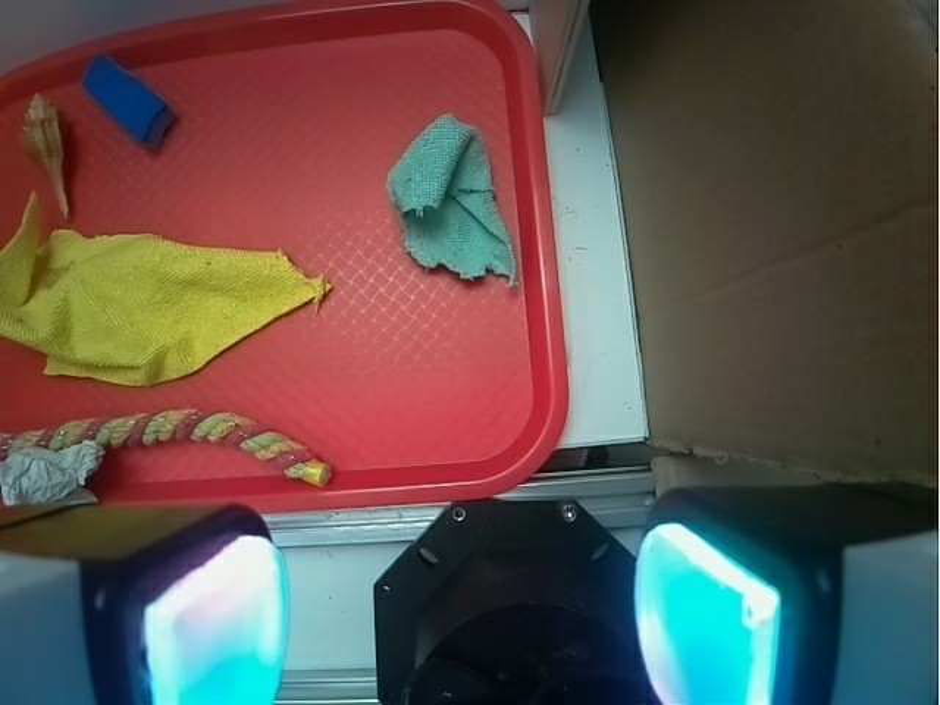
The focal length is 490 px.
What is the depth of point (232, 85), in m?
0.294
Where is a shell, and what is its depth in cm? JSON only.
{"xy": [44, 144], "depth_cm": 27.1}
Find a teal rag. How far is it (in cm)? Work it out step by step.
Location: (456, 199)
Endpoints: (426, 129), (467, 279)
Span in pixels = √((467 - 426)² + (279 - 129)²) = 156 px
Actual span ≈ 8.4 cm
Depth = focal length × actual span / span in pixels = 490 × 8.4 / 156 = 26.4 cm
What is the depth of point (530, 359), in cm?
28.0
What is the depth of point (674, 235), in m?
0.229
